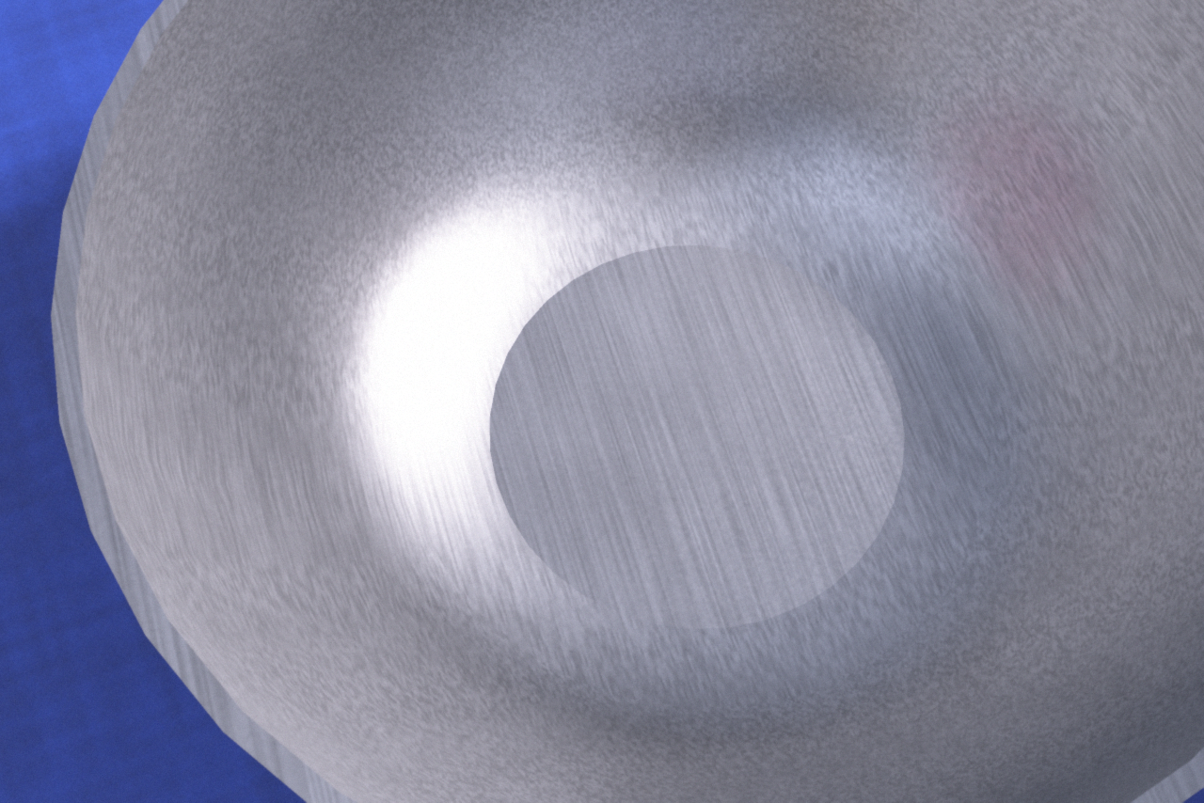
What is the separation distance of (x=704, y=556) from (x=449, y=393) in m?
0.05

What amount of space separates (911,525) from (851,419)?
0.067 feet

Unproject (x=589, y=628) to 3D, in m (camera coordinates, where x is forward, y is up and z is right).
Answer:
(0.237, -0.035, -0.002)

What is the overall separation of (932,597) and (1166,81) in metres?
0.09

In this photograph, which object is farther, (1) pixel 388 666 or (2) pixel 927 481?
(2) pixel 927 481

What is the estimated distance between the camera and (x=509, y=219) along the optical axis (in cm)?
26.2

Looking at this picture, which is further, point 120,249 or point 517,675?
point 517,675

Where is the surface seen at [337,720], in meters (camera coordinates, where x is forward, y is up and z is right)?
(0.198, -0.041, -0.034)

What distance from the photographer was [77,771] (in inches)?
9.17

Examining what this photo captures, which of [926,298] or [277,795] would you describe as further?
[926,298]

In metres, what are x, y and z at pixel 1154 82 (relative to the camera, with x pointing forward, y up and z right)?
(0.229, 0.048, 0.082)

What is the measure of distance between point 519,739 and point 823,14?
128 millimetres

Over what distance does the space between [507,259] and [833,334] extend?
0.06 metres

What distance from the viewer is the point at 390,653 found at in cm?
21.9

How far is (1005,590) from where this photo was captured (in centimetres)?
23.1

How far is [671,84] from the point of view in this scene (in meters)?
0.26

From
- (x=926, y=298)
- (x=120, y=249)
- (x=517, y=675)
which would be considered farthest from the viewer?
(x=926, y=298)

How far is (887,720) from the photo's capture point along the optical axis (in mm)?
222

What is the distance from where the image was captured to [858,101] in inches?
10.21

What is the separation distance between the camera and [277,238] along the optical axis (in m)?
0.24

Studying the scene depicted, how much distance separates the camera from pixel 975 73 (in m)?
0.25

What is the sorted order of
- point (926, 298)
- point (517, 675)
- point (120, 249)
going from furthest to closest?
point (926, 298) > point (517, 675) > point (120, 249)

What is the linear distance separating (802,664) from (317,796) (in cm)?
9.0
